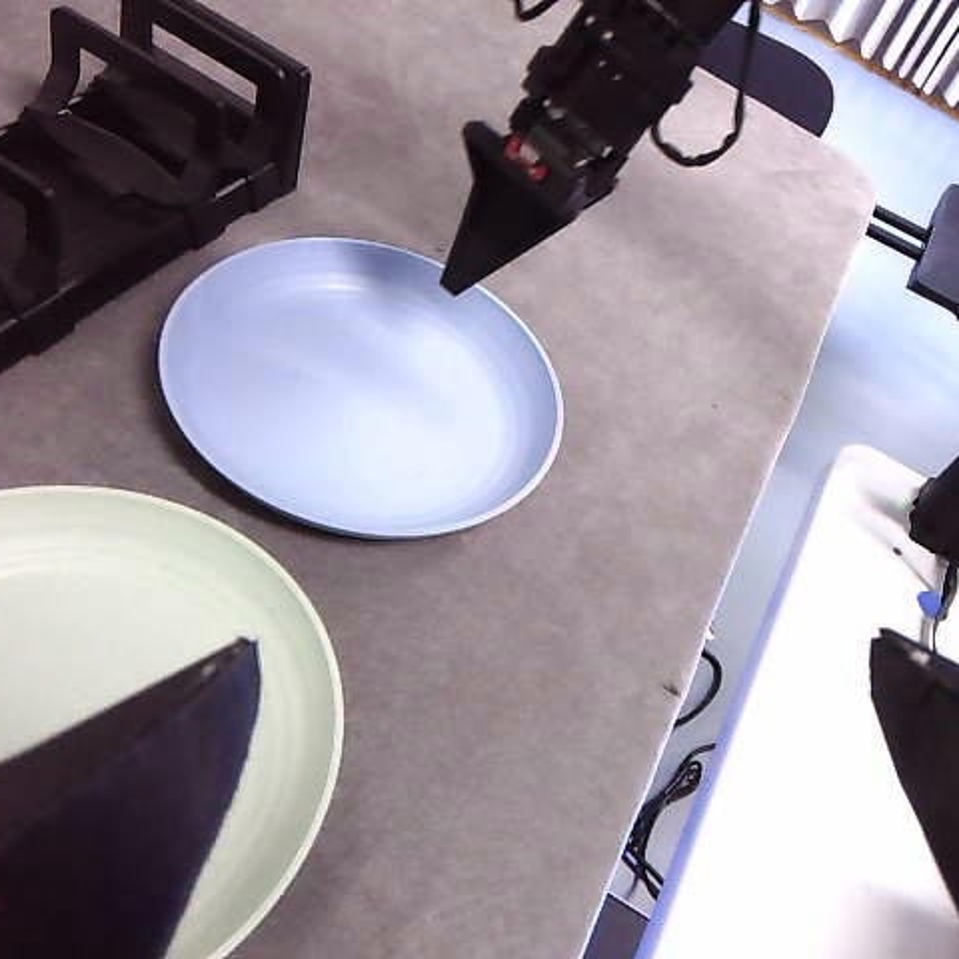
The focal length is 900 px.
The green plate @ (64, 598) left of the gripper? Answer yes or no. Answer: Yes.
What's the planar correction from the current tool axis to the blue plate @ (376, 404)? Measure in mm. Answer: 99 mm left, then 57 mm down.
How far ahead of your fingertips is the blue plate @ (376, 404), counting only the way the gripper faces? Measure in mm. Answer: 343 mm.
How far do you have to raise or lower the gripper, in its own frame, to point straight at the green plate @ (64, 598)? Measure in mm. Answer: 96 mm down.
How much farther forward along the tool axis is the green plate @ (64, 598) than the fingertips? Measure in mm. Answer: 203 mm.
